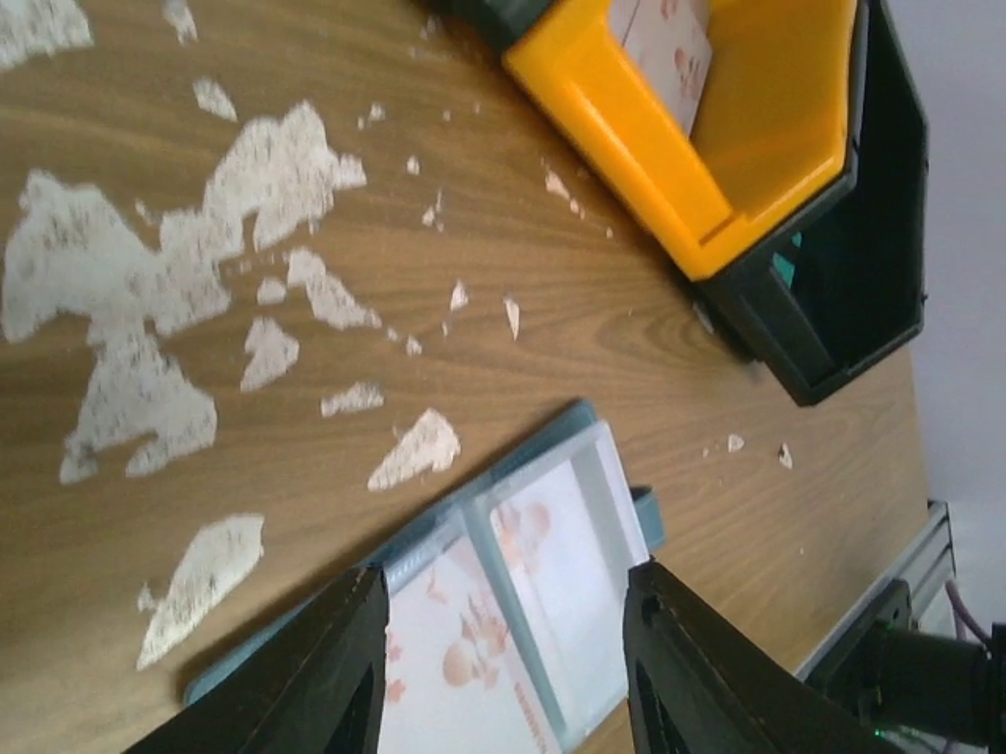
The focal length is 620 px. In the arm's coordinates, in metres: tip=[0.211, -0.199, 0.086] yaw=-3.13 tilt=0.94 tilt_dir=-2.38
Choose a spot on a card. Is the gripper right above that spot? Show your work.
Card: at (459, 695)
Where the gripper would land: (280, 557)
Error right in the image ≈ 0.051 m
Error up in the image ≈ -0.043 m
Image right, in the arm's axes = (cos(yaw), sin(yaw)) = (cos(-3.13), sin(-3.13)) = (-1.000, -0.012)
Image up, in the arm's axes = (-sin(yaw), cos(yaw)) = (0.012, -1.000)
Move = error right × image right + error up × image up = 0.051 × (-1.000, -0.012) + (-0.043) × (0.012, -1.000) = (-0.052, 0.042) m
Target = tip + move = (0.211, -0.199) + (-0.052, 0.042) = (0.159, -0.157) m
Length of the move = √((-0.052)² + 0.042²) = 0.067 m
Lined up (within 0.02 m)? 0.067 ≥ 0.02, so no
